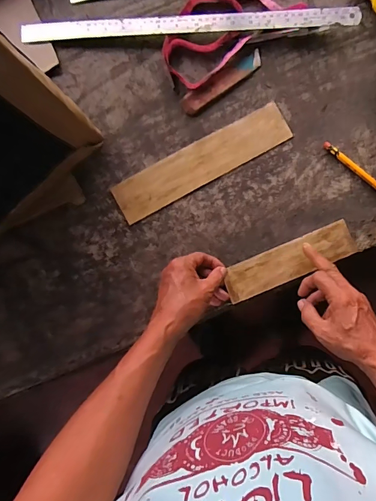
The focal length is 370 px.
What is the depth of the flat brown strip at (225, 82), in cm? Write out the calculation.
Opposite edges: (182, 109), (260, 54)
Real size ≈ 13.7 cm
Size in pixels = √((260 − 182)² + (109 − 54)²) = 95 px
Distance = focal length × real size / size in pixels = 370 × 13.7 / 95 = 53.4 cm
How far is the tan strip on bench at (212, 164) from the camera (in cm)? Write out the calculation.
Opposite edges: (119, 207), (284, 118)
Real size ≈ 27.3 cm
Size in pixels = √((284 − 119)² + (207 − 118)²) = 187 px
Distance = focal length × real size / size in pixels = 370 × 27.3 / 187 = 54.0 cm
